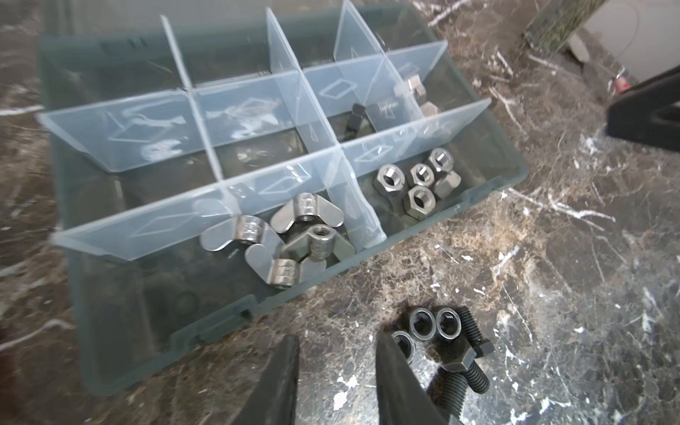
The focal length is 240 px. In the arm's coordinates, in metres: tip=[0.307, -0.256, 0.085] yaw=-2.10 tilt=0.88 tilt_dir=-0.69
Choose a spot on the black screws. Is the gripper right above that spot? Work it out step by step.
Black screws: pixel (461, 367)
Where the gripper would land: (313, 336)
Gap right in the picture ~ 0.098 m
Gap up in the picture ~ -0.019 m
Picture right, in the arm's axes = (cos(yaw), sin(yaw)) = (cos(-2.10), sin(-2.10)) = (-0.505, -0.863)
Picture up, in the arm's axes = (-sin(yaw), cos(yaw)) = (0.863, -0.505)
Move = gap right * picture right + gap up * picture up = 0.098 * (-0.505, -0.863) + (-0.019) * (0.863, -0.505) = (-0.066, -0.075) m
New position = tip + move = (0.307, -0.256) + (-0.066, -0.075) = (0.241, -0.331) m
Distance to move = sqrt((-0.066)**2 + (-0.075)**2) = 0.100 m
Lined up (within 0.02 m)? 0.100 >= 0.02, so no
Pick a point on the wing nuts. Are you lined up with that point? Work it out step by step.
Wing nuts: pixel (322, 245)
Where the gripper would land: (313, 336)
Gap right in the picture ~ 0.001 m
Gap up in the picture ~ 0.053 m
Picture right, in the arm's axes = (cos(yaw), sin(yaw)) = (cos(-2.10), sin(-2.10)) = (-0.505, -0.863)
Picture up, in the arm's axes = (-sin(yaw), cos(yaw)) = (0.863, -0.505)
Move = gap right * picture right + gap up * picture up = 0.001 * (-0.505, -0.863) + 0.053 * (0.863, -0.505) = (0.045, -0.028) m
New position = tip + move = (0.307, -0.256) + (0.045, -0.028) = (0.352, -0.284) m
Distance to move = sqrt(0.045**2 + (-0.028)**2) = 0.053 m
Lined up (within 0.02 m)? 0.053 >= 0.02, so no
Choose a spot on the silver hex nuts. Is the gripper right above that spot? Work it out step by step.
Silver hex nuts: pixel (420, 180)
Where the gripper would land: (313, 336)
Gap right in the picture ~ 0.096 m
Gap up in the picture ~ 0.121 m
Picture right, in the arm's axes = (cos(yaw), sin(yaw)) = (cos(-2.10), sin(-2.10)) = (-0.505, -0.863)
Picture up, in the arm's axes = (-sin(yaw), cos(yaw)) = (0.863, -0.505)
Move = gap right * picture right + gap up * picture up = 0.096 * (-0.505, -0.863) + 0.121 * (0.863, -0.505) = (0.056, -0.144) m
New position = tip + move = (0.307, -0.256) + (0.056, -0.144) = (0.363, -0.400) m
Distance to move = sqrt(0.056**2 + (-0.144)**2) = 0.155 m
Lined up (within 0.02 m)? 0.155 >= 0.02, so no
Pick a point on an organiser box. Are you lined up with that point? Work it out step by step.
Organiser box: pixel (205, 328)
Where the gripper would land: (313, 336)
Gap right in the picture ~ -0.057 m
Gap up in the picture ~ 0.007 m
Picture right, in the arm's axes = (cos(yaw), sin(yaw)) = (cos(-2.10), sin(-2.10)) = (-0.505, -0.863)
Picture up, in the arm's axes = (-sin(yaw), cos(yaw)) = (0.863, -0.505)
Move = gap right * picture right + gap up * picture up = -0.057 * (-0.505, -0.863) + 0.007 * (0.863, -0.505) = (0.035, 0.046) m
New position = tip + move = (0.307, -0.256) + (0.035, 0.046) = (0.342, -0.210) m
Distance to move = sqrt(0.035**2 + 0.046**2) = 0.058 m
Lined up (within 0.02 m)? 0.058 >= 0.02, so no
